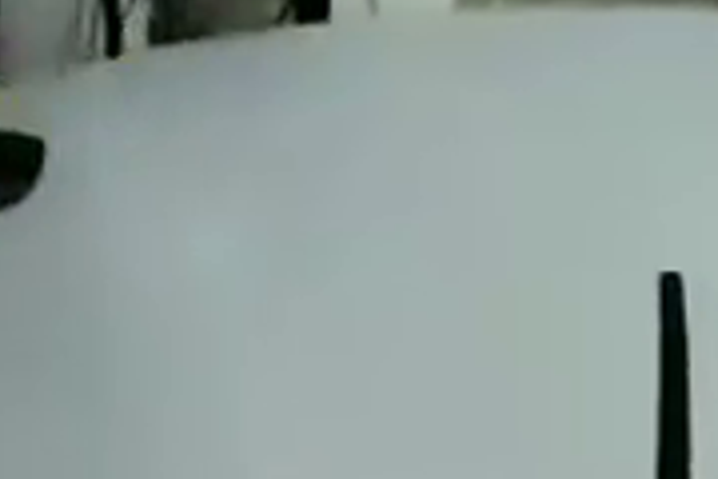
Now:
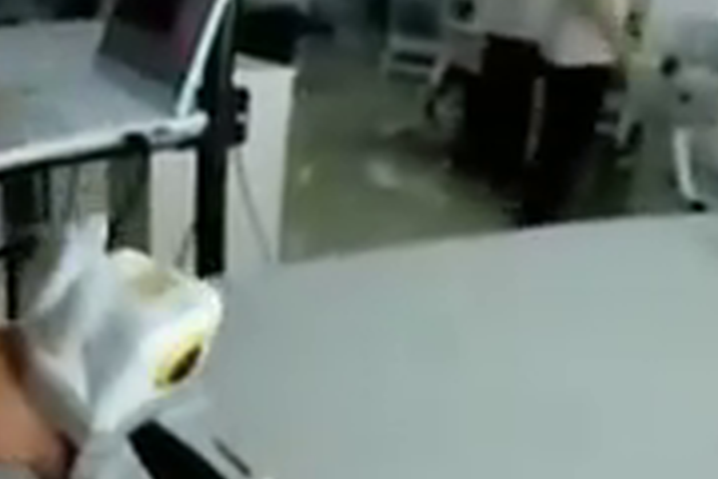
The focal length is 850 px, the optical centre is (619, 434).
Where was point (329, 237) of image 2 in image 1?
[526, 2]
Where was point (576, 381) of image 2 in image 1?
[715, 202]
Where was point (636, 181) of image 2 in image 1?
out of view
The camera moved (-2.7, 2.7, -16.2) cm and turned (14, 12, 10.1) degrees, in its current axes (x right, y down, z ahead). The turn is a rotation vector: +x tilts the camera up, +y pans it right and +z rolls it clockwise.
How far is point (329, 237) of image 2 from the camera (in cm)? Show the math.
Same point in image 1: (526, 2)
Lens distortion: too large to triangulate
Depth by eye ≈ 312.3 cm
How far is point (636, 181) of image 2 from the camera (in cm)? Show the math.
Same point in image 1: out of view, so can't triangulate
Depth by eye ≈ 384.8 cm
